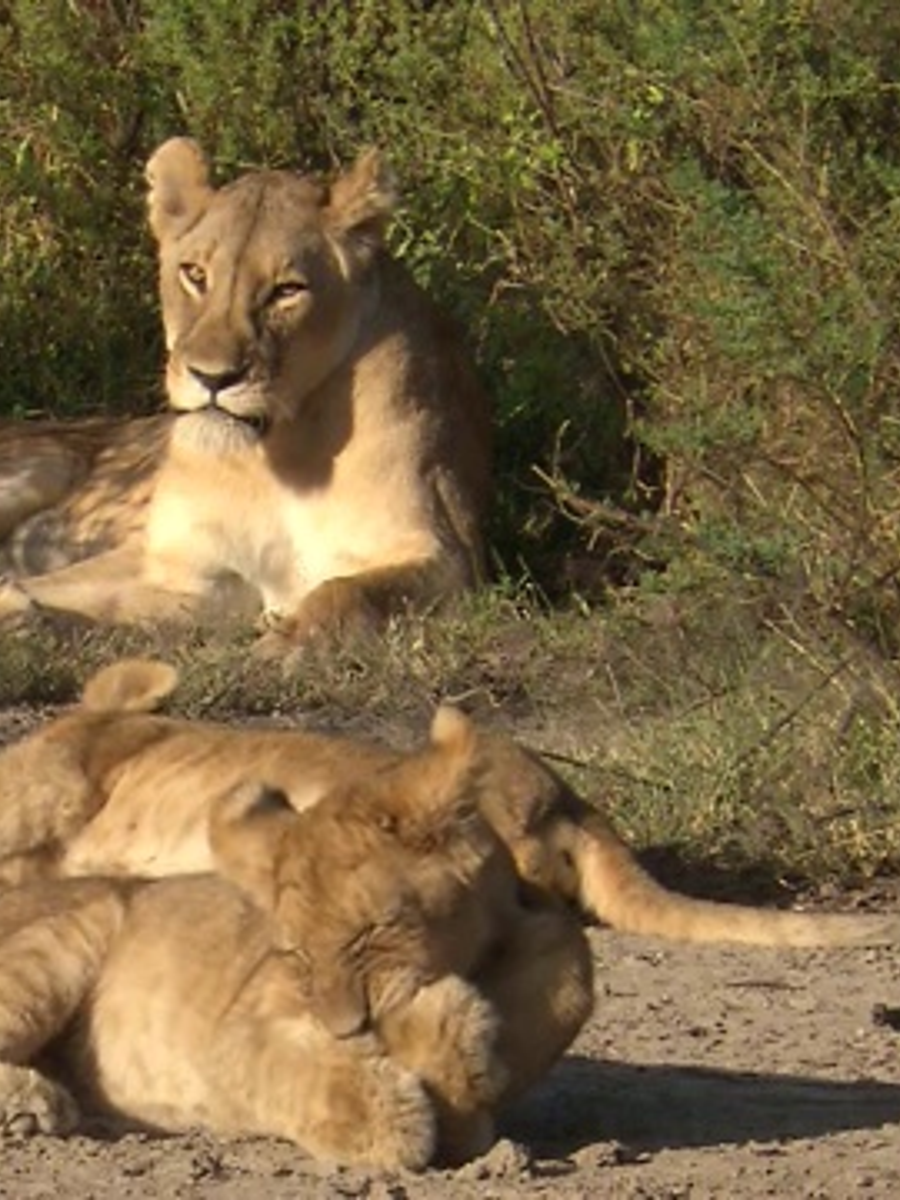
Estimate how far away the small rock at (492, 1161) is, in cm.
1001.6
